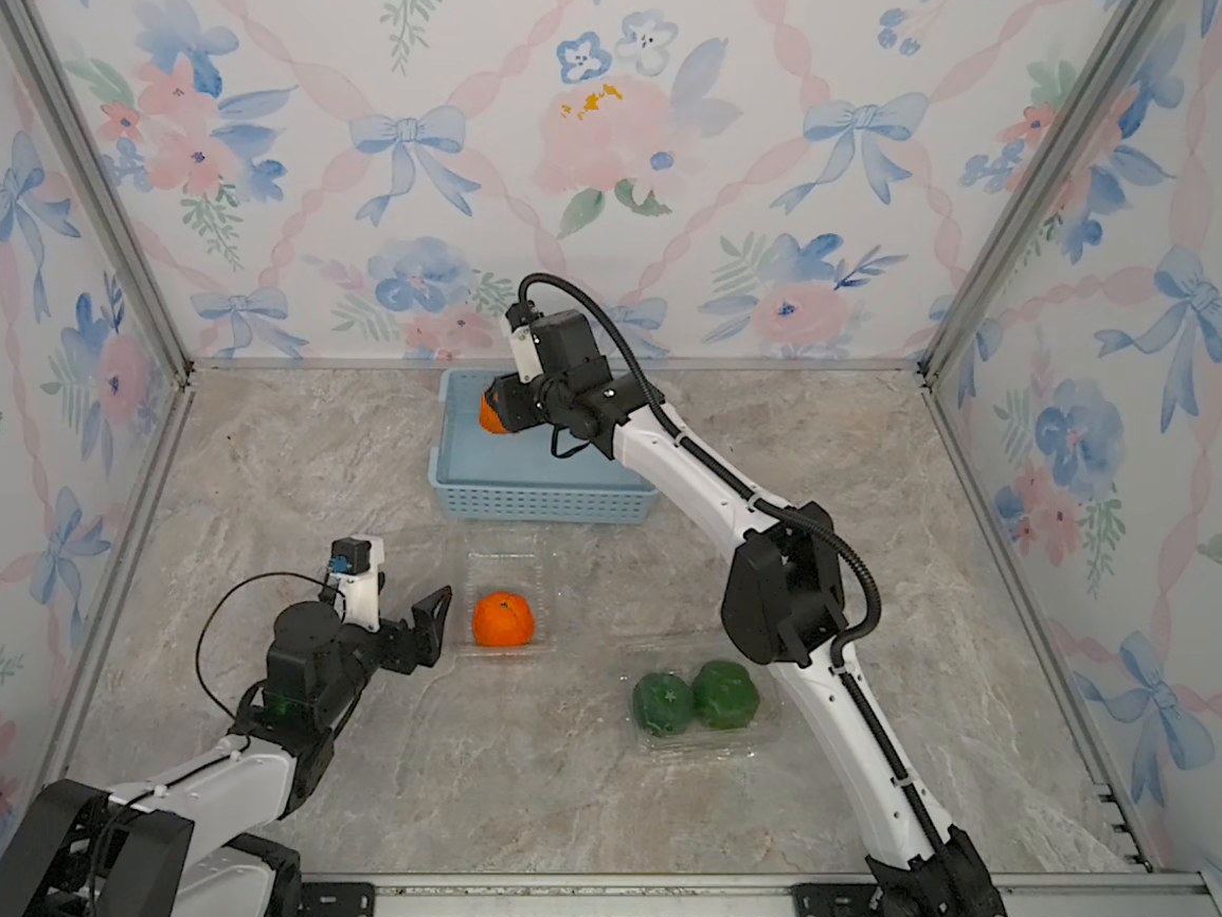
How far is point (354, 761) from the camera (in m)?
0.857
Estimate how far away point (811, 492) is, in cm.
108.9
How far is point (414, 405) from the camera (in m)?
1.186
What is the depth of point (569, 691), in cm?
90.8
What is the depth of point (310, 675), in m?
0.675
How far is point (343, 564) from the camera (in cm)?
75.8
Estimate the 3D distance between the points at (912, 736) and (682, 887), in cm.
30.9
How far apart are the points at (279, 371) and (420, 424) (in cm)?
25.2
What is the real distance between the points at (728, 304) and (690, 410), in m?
0.169
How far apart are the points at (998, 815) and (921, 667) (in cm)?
16.4
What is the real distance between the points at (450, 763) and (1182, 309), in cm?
89.8
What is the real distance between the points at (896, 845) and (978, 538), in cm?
53.1
